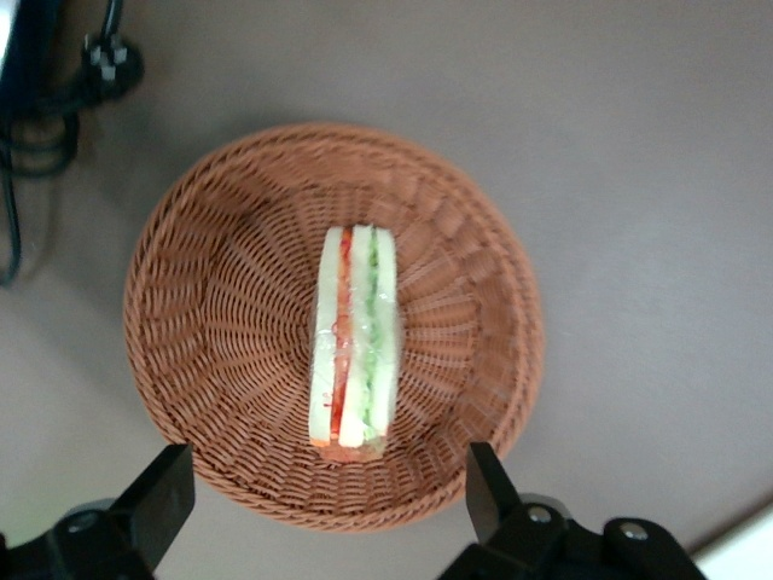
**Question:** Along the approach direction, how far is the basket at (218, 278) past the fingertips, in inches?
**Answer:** 8.4 in in the pointing direction.

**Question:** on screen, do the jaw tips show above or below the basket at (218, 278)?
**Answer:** In the 2D image, the jaw tips are below the basket at (218, 278).

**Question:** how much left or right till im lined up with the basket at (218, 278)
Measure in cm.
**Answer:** About 12.2 cm left, I think.

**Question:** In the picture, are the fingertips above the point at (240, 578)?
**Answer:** Yes.

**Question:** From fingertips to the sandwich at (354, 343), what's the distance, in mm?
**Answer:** It measures 125 mm.

